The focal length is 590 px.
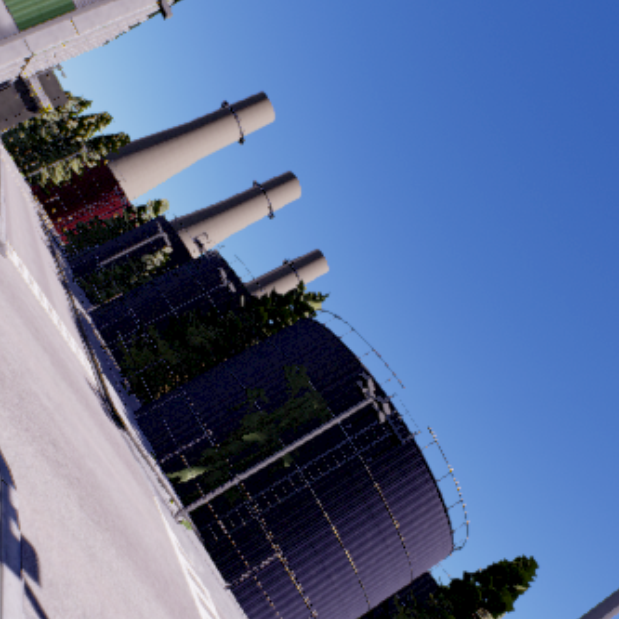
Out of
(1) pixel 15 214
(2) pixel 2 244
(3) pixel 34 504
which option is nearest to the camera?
(3) pixel 34 504

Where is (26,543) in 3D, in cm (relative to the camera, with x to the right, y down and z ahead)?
(-373, 312, 751)

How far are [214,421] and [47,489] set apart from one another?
873 inches

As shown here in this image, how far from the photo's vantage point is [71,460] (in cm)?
1289

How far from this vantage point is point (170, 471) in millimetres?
29981

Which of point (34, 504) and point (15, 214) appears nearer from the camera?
point (34, 504)

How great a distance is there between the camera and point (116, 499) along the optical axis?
15.0m

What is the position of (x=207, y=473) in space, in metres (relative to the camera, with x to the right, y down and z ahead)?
(-5.27, 8.56, 29.72)

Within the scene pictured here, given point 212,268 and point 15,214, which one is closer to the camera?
point 15,214

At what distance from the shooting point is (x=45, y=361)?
17.4 m

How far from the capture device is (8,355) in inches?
520

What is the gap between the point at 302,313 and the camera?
4612cm

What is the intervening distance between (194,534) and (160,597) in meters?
15.0

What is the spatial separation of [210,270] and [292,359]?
21.2 metres

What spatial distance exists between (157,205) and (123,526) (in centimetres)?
7155

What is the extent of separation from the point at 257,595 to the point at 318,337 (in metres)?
14.8

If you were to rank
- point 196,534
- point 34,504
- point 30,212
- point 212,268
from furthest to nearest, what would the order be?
point 30,212 → point 212,268 → point 196,534 → point 34,504

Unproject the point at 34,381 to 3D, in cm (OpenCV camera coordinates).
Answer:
(-652, 182, 1416)

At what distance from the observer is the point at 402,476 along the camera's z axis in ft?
101

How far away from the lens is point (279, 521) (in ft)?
94.9

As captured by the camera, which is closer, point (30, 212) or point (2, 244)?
point (2, 244)

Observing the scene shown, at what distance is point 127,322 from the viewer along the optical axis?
50.1m

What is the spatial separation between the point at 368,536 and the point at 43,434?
22269 mm
